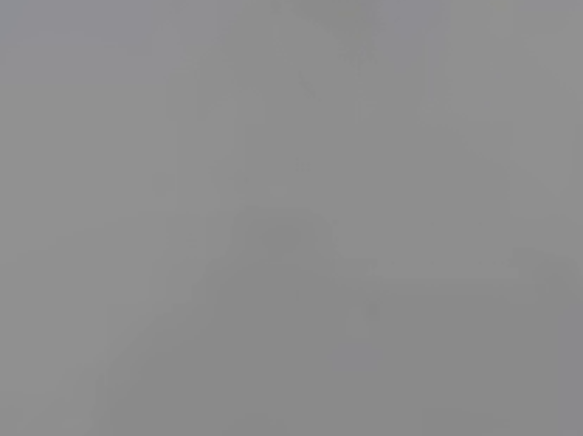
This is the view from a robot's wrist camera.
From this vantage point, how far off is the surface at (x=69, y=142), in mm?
573
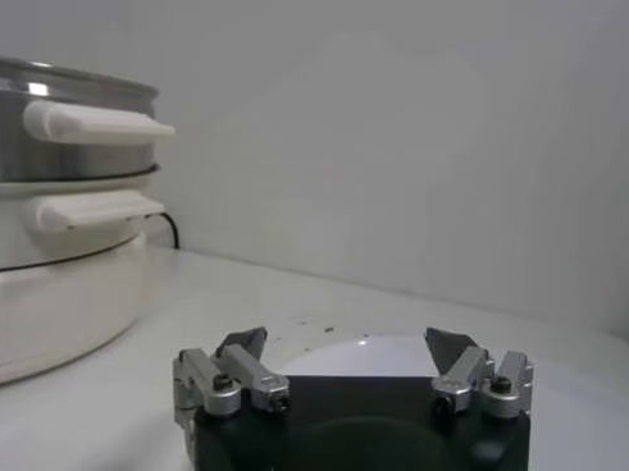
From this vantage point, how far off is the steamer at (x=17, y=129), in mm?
257
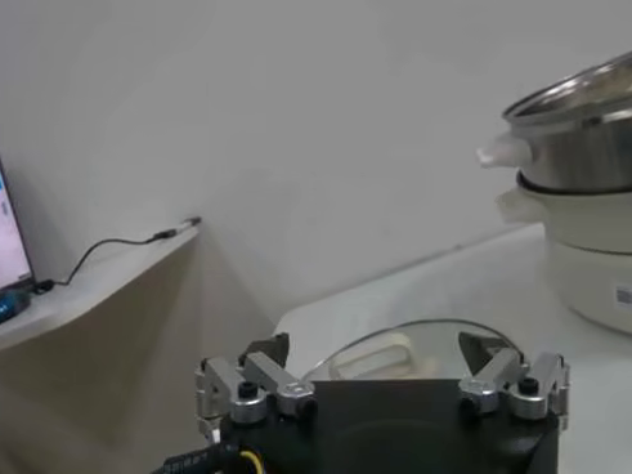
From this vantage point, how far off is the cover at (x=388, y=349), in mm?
407
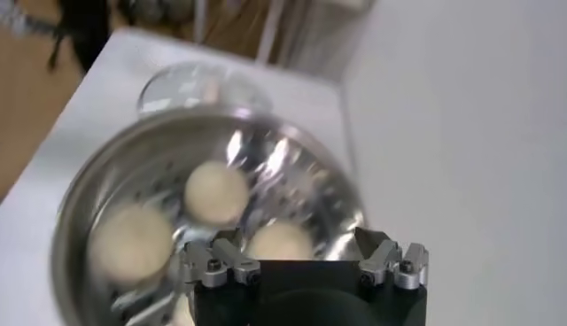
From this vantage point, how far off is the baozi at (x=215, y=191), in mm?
332
